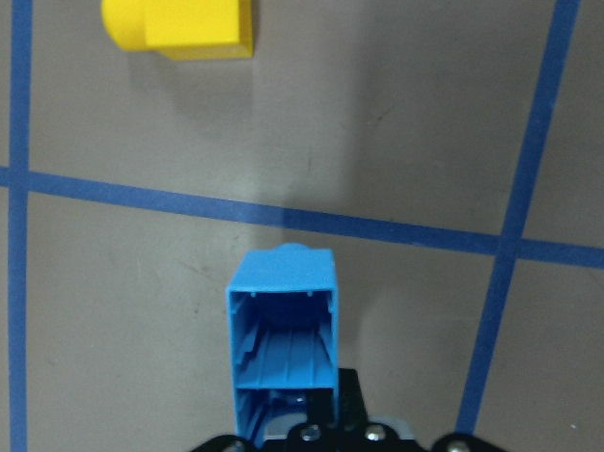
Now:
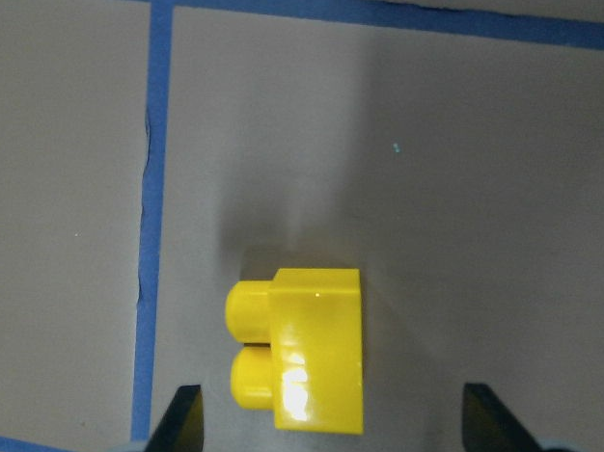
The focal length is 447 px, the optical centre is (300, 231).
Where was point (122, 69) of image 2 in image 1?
out of view
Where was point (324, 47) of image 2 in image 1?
out of view
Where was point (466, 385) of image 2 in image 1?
on the gripper
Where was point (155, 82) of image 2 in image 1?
out of view
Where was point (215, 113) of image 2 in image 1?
out of view
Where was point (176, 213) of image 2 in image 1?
out of view
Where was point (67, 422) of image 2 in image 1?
out of view
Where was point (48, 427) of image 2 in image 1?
out of view
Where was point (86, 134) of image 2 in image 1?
out of view
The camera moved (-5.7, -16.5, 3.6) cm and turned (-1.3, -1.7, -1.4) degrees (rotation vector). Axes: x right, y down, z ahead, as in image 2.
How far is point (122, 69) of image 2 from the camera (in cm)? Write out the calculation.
Same point in image 1: out of view, so can't triangulate
Depth ~ 18.6 cm
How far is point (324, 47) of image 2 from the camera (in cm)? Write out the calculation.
Same point in image 1: out of view, so can't triangulate
Depth ~ 17.4 cm
